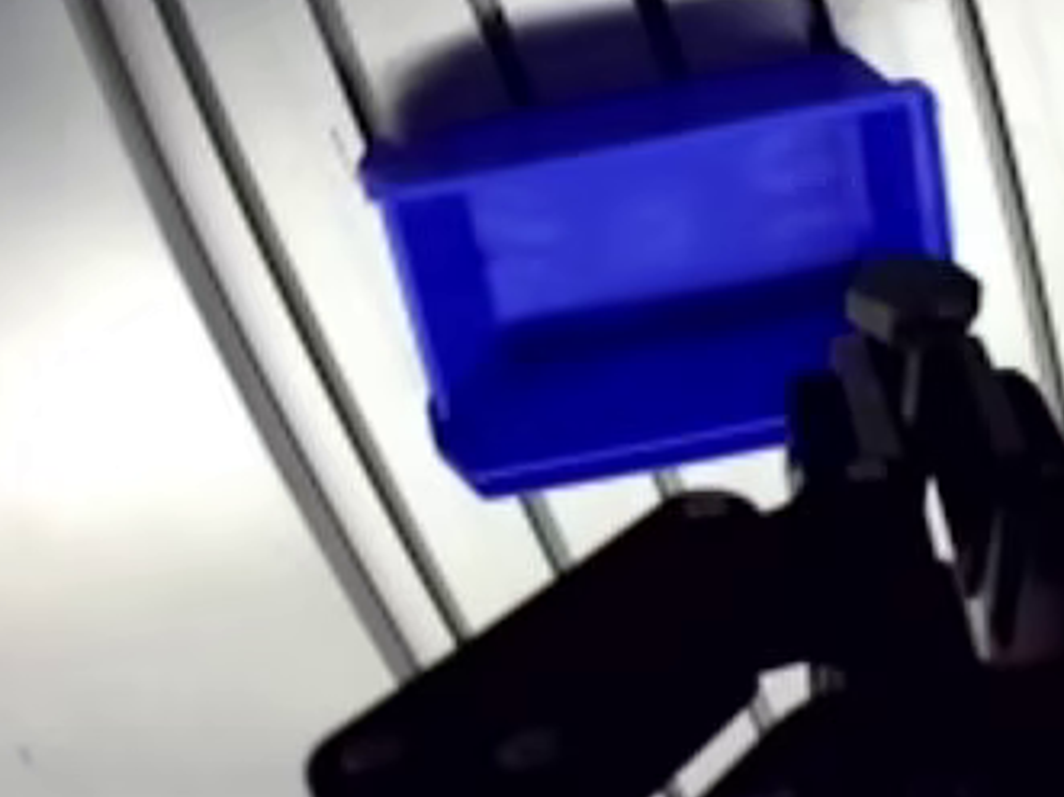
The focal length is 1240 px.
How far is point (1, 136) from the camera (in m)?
0.376
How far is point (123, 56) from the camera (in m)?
0.382
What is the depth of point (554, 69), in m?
0.398
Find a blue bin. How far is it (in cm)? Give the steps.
Position in the image: (631, 232)
Endpoints: (417, 322), (948, 221)
Size in pixels = √((948 − 417)² + (322 − 221)²) = 541 px
Actual size ≈ 16.8 cm
Distance = focal length × actual size / size in pixels = 1240 × 16.8 / 541 = 38.5 cm
